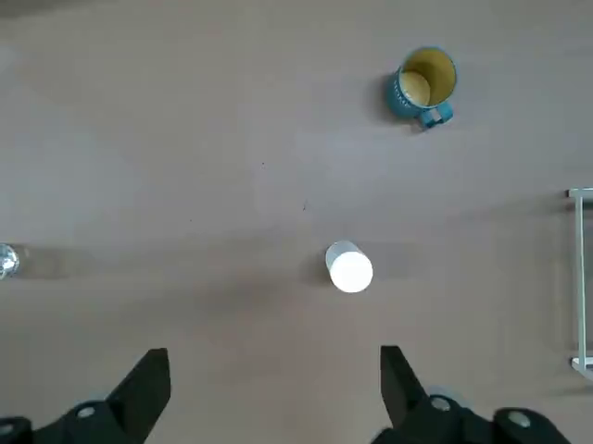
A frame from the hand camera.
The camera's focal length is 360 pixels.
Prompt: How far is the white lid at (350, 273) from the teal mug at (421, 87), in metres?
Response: Close to 0.324 metres.

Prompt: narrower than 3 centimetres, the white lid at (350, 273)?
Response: no

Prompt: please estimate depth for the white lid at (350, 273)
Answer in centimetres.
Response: It's about 48.2 centimetres away.

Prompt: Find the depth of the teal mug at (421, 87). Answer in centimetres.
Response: It's 57.0 centimetres away.

